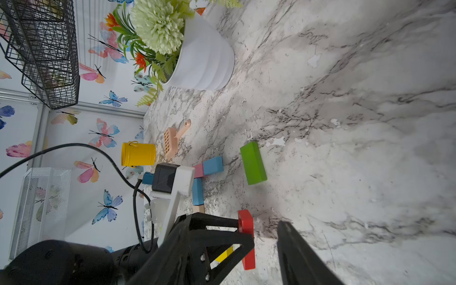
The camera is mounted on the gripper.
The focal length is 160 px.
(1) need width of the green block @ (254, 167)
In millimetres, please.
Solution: Approximately 31mm.
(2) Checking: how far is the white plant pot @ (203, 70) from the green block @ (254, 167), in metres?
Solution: Roughly 0.175m.
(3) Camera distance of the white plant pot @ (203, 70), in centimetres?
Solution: Looks like 27.5cm.
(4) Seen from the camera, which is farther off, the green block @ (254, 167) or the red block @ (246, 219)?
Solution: The green block, I'd say.
